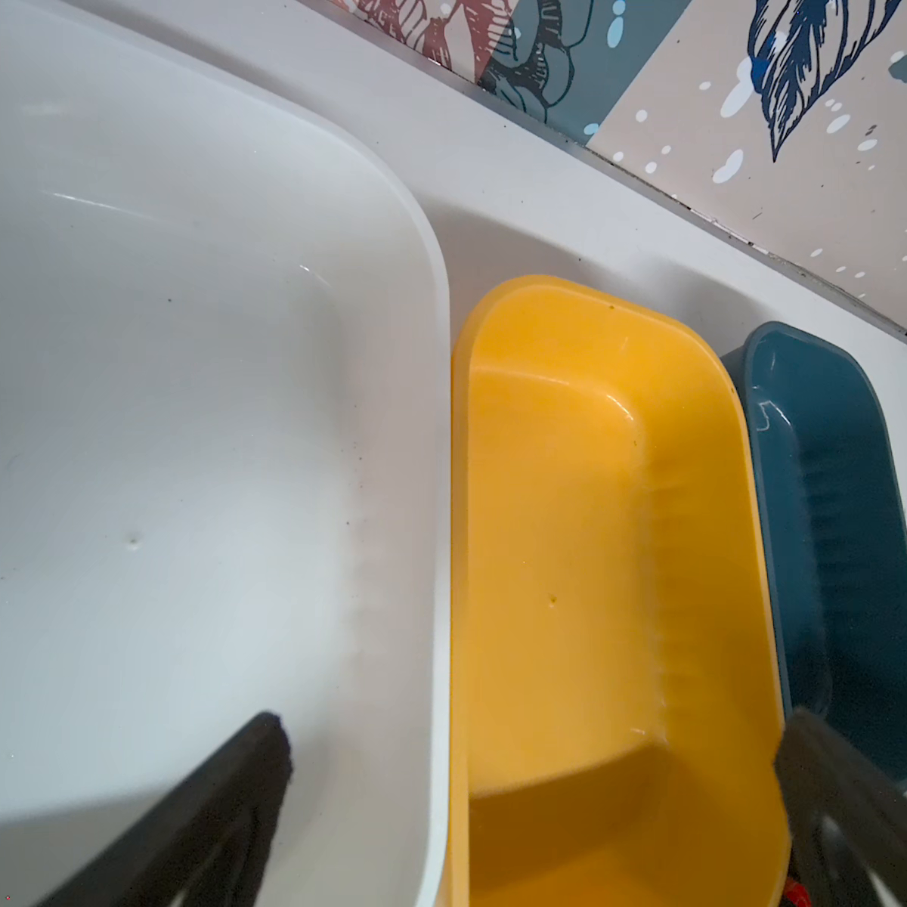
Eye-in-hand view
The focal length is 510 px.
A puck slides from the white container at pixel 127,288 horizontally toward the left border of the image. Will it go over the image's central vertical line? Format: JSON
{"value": "no"}
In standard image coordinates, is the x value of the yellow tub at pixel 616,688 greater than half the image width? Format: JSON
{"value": "yes"}
